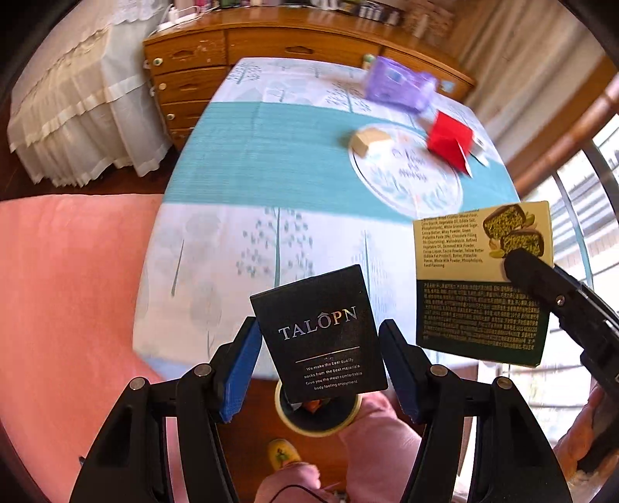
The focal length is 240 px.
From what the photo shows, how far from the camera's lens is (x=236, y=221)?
0.868 ft

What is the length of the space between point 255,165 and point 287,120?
11.6cm

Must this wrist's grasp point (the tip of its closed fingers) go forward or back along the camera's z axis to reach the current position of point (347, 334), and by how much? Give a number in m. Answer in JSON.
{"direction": "back", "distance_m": 0.024}

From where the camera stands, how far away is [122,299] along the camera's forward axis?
12.62 inches

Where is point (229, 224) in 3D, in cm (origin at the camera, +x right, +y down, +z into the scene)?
(-10.6, -4.8, 26.2)

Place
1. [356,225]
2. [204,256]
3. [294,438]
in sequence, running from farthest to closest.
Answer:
[294,438], [356,225], [204,256]

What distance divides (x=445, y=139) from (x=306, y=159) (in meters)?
0.237

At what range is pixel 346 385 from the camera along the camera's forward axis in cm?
10.5

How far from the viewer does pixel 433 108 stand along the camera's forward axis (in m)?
0.438

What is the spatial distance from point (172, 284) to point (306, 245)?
0.525 ft

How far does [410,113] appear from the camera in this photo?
1.328 feet

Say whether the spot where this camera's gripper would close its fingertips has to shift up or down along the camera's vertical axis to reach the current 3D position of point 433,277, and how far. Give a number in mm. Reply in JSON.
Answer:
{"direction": "up", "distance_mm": 27}

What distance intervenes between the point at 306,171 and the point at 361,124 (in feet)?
0.529

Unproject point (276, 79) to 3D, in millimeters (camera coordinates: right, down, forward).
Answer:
(-90, -392, 380)

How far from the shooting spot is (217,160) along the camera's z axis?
0.290 metres

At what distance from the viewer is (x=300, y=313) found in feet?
0.354

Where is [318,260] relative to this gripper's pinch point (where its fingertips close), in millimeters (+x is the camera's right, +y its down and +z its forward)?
(-2, -41, 134)

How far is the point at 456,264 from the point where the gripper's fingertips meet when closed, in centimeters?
9.6

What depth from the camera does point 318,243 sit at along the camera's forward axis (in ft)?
0.892

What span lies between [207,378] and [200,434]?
2.3 centimetres

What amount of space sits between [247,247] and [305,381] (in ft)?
0.608

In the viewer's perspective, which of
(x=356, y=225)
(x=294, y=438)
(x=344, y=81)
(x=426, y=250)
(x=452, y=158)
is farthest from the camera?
(x=294, y=438)

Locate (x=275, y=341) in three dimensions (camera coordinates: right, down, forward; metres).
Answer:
(-0.021, 0.036, 0.107)

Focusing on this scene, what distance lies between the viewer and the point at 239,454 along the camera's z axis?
662 mm

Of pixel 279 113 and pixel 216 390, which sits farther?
pixel 279 113

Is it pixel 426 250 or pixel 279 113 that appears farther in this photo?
pixel 279 113

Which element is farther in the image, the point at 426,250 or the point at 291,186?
the point at 291,186
